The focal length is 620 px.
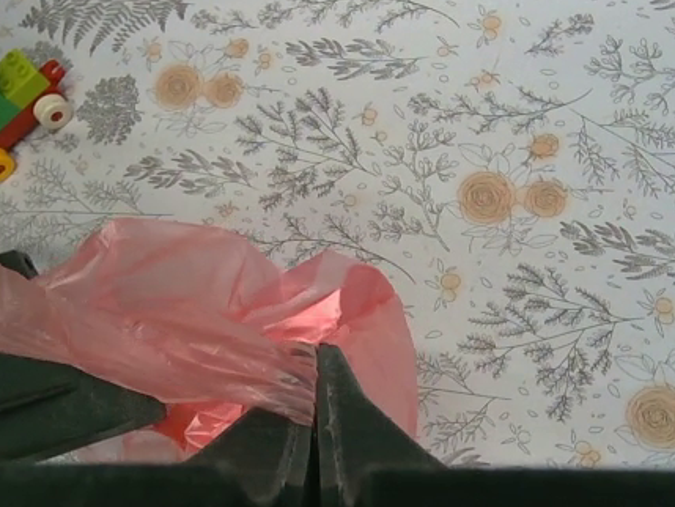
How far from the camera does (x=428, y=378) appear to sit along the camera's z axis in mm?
419

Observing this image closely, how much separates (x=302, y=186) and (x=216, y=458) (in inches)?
15.53

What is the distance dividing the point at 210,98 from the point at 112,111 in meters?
0.085

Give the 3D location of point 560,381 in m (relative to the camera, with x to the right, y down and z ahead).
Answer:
(0.147, 0.084, 0.405)

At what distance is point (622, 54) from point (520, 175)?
4.62 inches

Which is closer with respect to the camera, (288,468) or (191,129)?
(288,468)

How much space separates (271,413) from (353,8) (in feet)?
1.499

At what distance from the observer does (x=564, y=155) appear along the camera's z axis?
17.43 inches

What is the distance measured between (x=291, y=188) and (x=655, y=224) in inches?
10.05

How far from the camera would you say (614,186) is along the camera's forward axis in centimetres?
43.2

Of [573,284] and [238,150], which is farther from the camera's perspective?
[238,150]

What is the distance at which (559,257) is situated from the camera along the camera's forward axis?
0.425 metres

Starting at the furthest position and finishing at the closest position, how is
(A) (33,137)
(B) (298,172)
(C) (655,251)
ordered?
(A) (33,137), (B) (298,172), (C) (655,251)

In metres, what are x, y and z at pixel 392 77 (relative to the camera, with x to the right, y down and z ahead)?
(0.042, -0.133, 0.478)

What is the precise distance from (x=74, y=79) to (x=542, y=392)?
44.7 cm

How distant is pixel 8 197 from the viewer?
50.6 cm

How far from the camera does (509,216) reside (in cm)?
43.8

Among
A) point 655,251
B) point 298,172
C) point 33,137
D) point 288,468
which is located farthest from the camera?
point 33,137

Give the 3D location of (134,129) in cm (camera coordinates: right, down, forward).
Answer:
(-16.5, -10.0, 50.3)

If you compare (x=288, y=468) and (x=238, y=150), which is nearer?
(x=288, y=468)

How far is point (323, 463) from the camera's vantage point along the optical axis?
0.264 ft

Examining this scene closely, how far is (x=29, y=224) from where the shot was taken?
0.497 m

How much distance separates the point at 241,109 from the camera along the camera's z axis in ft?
1.614
